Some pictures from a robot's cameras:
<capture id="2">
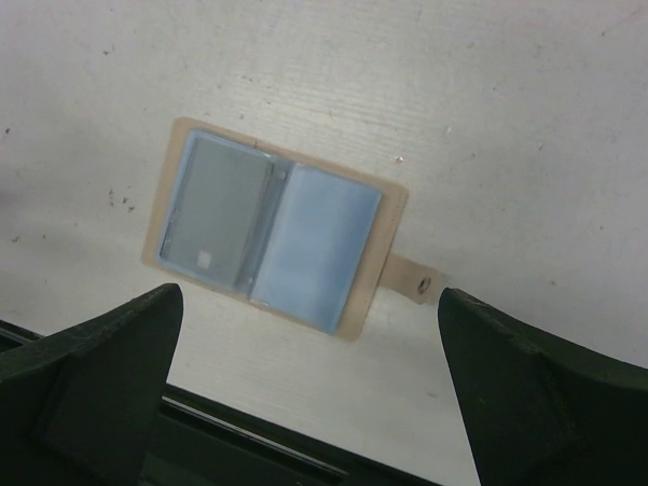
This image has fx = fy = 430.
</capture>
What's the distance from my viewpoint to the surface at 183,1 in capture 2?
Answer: From the lens, the surface at 183,1 in capture 2 is about 0.273m away.
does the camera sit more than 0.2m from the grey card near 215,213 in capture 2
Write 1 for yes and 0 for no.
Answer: 1
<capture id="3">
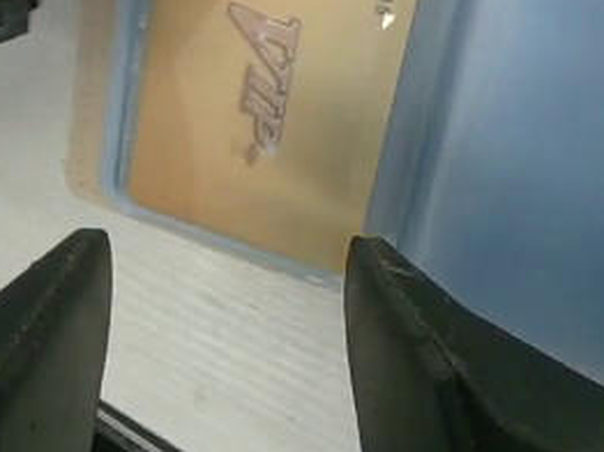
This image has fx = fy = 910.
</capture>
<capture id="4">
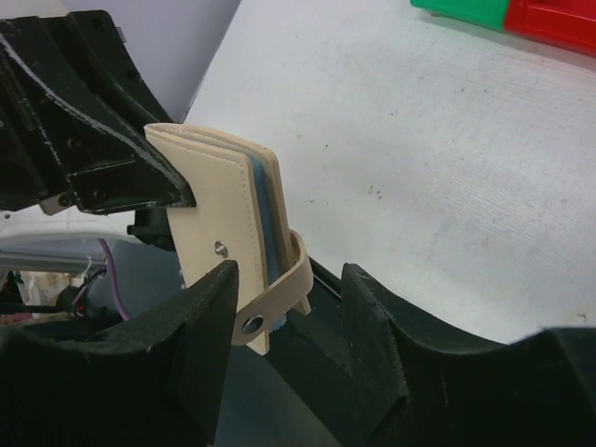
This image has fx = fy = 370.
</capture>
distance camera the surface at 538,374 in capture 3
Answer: Relative to the camera, the surface at 538,374 in capture 3 sits at a depth of 0.091m.
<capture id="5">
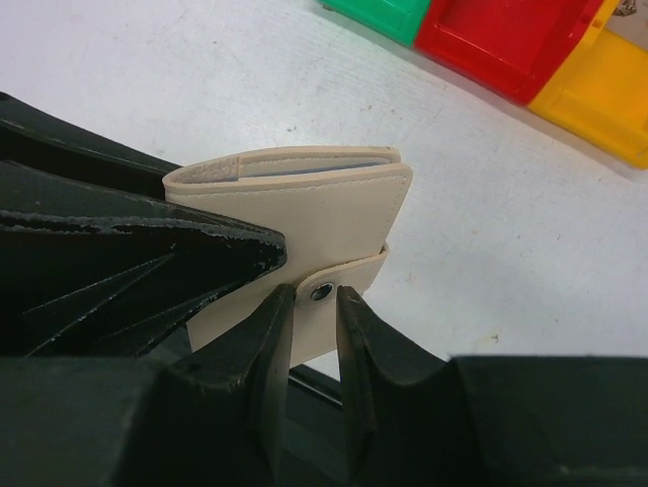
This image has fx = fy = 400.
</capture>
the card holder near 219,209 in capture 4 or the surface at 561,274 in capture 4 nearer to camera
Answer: Of the card holder near 219,209 in capture 4 and the surface at 561,274 in capture 4, the lower depth value goes to the card holder near 219,209 in capture 4.
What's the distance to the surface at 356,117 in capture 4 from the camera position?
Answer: Relative to the camera, the surface at 356,117 in capture 4 sits at a depth of 0.494m.
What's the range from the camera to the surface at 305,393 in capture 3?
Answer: Looking through the camera, the surface at 305,393 in capture 3 is about 0.220m away.
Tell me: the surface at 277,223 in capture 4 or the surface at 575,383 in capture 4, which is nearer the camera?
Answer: Between the surface at 575,383 in capture 4 and the surface at 277,223 in capture 4, the nearer to the camera turns out to be the surface at 575,383 in capture 4.
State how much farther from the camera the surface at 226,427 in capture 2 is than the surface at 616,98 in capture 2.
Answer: From the camera, the surface at 226,427 in capture 2 is more distant than the surface at 616,98 in capture 2 by 0.064m.
